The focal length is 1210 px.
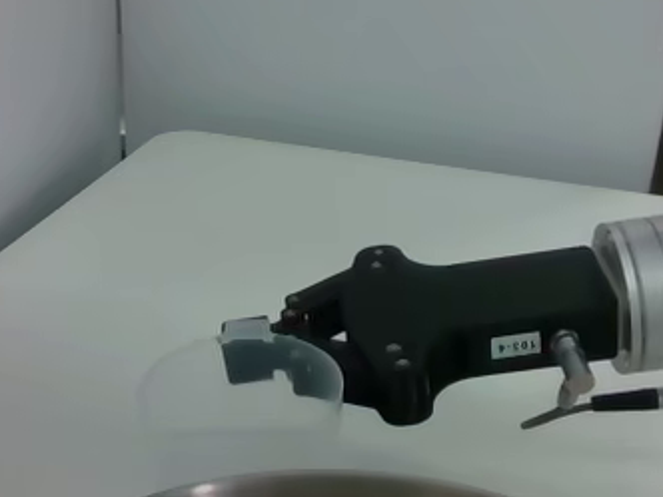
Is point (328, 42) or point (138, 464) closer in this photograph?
point (138, 464)

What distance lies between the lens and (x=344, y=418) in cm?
55.5

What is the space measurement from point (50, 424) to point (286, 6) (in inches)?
16.94

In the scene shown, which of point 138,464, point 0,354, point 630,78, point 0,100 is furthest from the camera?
point 630,78

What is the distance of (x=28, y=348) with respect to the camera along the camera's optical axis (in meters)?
0.598

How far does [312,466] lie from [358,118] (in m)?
0.418

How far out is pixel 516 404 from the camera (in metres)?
0.574

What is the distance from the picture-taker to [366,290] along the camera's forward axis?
0.447 m

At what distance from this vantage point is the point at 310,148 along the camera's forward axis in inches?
34.15

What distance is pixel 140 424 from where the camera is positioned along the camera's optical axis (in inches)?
21.32

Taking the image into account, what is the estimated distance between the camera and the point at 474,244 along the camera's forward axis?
73.2cm

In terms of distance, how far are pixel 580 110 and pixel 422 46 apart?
0.379 ft

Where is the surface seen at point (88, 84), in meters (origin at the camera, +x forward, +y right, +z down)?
(0.869, -0.174, -0.117)

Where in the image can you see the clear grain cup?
(254, 380)

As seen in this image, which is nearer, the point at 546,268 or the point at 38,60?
the point at 546,268

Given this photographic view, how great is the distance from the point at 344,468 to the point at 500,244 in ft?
0.827

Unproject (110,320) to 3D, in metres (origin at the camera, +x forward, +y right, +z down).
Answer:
(0.628, -0.115, 0.037)

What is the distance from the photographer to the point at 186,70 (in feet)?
3.011
